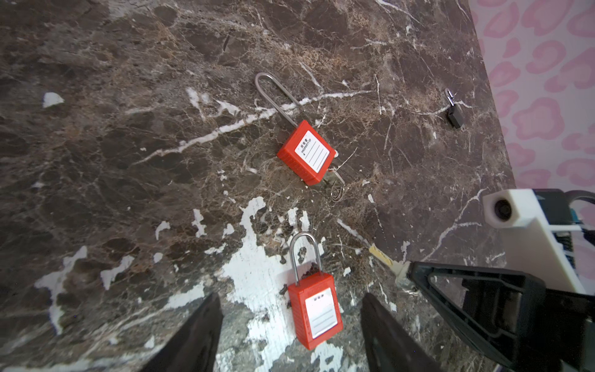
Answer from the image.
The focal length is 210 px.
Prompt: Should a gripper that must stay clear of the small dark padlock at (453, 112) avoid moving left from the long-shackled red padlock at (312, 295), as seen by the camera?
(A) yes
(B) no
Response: (B)

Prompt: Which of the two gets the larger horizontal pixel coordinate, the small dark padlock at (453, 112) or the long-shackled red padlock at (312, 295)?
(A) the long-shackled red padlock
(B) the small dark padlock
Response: (B)

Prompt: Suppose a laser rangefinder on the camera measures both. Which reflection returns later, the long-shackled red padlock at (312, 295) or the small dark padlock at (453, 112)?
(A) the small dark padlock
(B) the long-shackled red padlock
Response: (A)

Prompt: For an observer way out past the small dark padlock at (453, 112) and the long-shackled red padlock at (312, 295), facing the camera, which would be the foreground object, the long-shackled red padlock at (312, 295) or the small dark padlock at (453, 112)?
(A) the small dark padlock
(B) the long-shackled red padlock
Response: (A)

